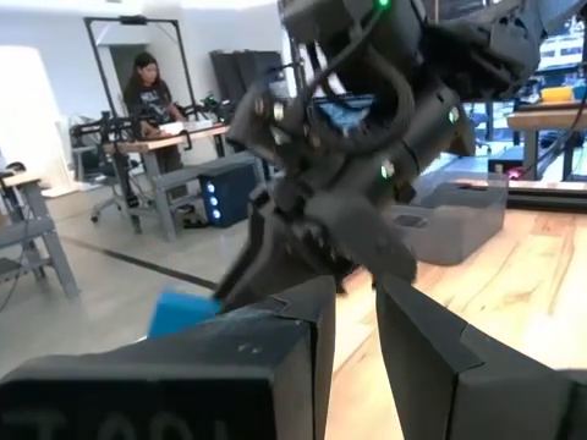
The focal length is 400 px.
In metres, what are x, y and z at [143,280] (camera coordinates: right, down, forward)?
(-1.051, 0.428, 2.849)

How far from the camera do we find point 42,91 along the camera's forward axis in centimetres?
410.7

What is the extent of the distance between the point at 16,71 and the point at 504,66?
15.957 ft

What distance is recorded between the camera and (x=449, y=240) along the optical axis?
515 mm

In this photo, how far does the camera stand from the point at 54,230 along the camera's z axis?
279.3 cm

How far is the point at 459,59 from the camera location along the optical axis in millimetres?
245

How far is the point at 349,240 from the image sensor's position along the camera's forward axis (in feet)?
0.582

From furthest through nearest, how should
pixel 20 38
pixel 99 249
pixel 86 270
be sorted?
pixel 20 38
pixel 99 249
pixel 86 270

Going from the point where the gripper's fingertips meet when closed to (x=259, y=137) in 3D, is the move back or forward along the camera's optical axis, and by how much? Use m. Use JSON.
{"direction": "forward", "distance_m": 0.111}

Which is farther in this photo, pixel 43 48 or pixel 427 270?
pixel 43 48

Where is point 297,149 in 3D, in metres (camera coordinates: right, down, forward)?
(0.003, -0.040, 0.225)

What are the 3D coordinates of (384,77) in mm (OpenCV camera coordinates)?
(53, -82, 225)

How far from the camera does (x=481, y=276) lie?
0.484 m

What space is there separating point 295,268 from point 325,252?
0.072ft

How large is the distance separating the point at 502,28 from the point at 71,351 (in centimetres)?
240.8

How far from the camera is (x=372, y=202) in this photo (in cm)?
23.2

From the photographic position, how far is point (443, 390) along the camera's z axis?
0.059m

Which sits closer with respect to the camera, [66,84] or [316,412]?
[316,412]

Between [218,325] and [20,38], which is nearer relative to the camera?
[218,325]

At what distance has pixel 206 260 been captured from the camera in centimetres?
301.0

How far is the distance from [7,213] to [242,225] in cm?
172.7

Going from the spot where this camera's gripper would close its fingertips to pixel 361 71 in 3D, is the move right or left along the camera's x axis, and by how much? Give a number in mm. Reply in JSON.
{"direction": "right", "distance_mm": 22}

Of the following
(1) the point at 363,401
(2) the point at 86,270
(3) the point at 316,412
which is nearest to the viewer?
(3) the point at 316,412

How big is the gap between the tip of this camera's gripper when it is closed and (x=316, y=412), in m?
0.046

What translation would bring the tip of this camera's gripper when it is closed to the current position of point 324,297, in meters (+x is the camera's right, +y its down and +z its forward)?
(-0.010, -0.003, -0.020)

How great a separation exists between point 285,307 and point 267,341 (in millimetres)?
24

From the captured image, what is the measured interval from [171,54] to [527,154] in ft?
12.193
